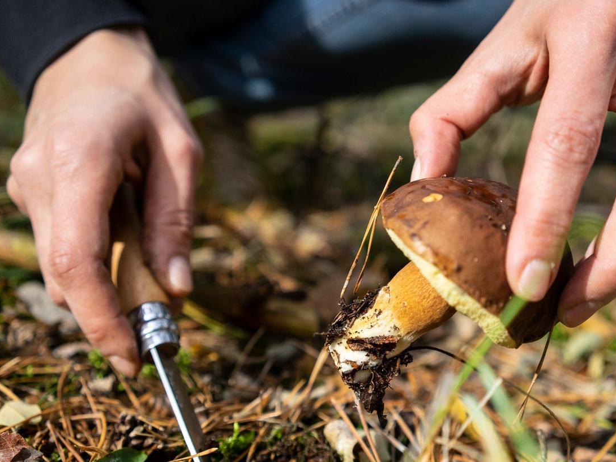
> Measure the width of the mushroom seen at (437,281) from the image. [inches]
about 3.2 inches
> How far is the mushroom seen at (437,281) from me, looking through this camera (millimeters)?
about 205 millimeters
